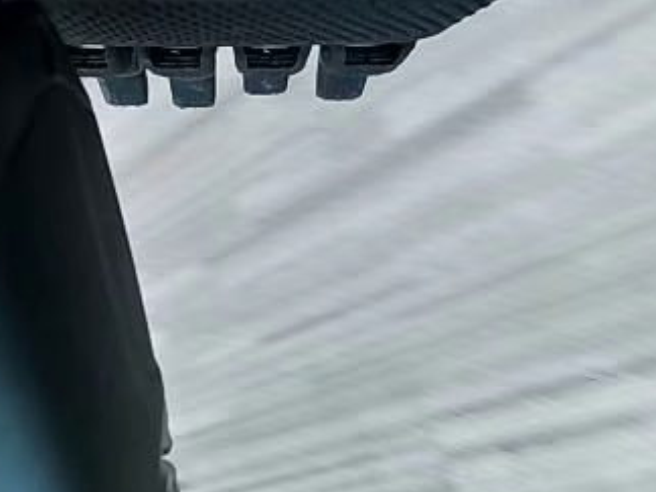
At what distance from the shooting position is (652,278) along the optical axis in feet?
1.881

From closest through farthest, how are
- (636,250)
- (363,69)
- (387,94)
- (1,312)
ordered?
(1,312) < (363,69) < (636,250) < (387,94)

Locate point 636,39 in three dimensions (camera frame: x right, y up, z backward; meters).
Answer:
(0.279, 0.190, -0.602)

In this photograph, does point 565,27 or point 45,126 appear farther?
point 565,27

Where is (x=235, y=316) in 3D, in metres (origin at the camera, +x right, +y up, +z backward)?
(-0.121, -0.091, -0.787)

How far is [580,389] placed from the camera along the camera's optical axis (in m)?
0.591

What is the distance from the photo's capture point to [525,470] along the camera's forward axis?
608 mm

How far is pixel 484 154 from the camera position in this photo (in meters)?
0.654

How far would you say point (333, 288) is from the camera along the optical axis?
724mm

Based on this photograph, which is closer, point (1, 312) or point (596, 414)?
point (1, 312)

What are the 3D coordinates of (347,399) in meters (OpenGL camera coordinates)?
(0.020, -0.172, -0.702)

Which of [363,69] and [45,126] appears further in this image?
[363,69]

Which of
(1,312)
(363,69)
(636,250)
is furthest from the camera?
(636,250)

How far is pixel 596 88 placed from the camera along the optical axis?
61.3 centimetres

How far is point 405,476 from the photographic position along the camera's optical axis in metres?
0.663

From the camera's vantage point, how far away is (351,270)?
714 mm

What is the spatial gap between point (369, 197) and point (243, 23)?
0.644m

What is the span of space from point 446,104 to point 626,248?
0.226 m

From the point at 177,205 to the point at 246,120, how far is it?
0.161 meters

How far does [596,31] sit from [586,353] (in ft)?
0.993

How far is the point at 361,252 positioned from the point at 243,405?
24.9 centimetres

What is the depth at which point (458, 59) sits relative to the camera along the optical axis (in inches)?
26.67

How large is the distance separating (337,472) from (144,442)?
0.672 metres
